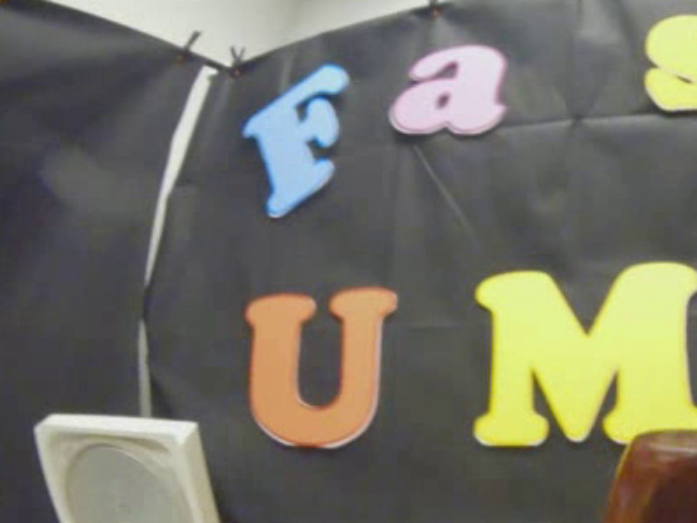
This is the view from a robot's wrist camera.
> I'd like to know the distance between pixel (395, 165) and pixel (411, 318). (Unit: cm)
Approximately 33.8 cm
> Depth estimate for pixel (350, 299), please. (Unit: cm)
Approximately 103.3 cm
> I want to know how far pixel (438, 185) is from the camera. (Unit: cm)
Approximately 103.1 cm
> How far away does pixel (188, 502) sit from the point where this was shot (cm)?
Approximately 53.5 cm
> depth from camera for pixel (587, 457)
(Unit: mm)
Approximately 735 mm
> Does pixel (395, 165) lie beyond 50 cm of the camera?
Yes
